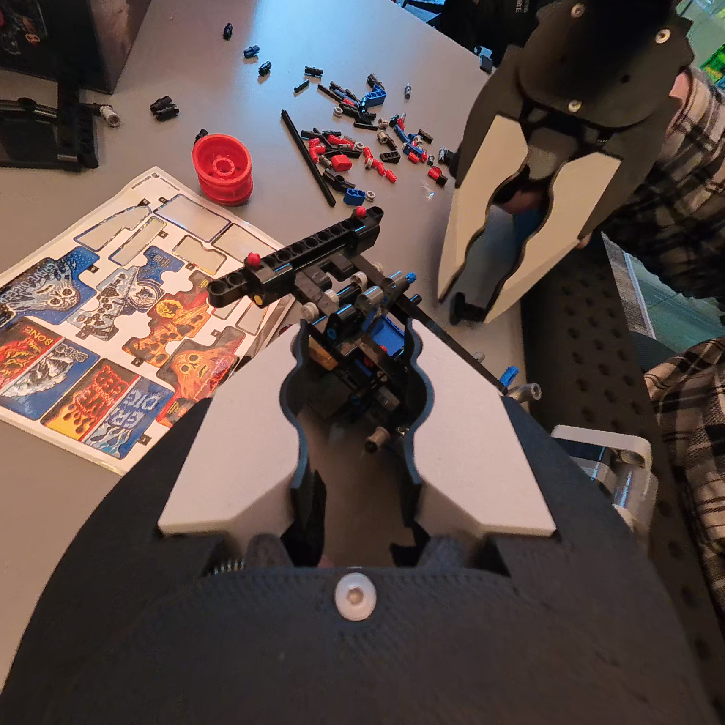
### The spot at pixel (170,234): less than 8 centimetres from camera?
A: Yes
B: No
B

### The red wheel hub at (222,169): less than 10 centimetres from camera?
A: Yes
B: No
B

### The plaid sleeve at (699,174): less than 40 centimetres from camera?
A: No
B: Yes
B

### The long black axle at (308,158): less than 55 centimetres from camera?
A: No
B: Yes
B

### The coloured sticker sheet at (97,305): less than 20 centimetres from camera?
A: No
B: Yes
B

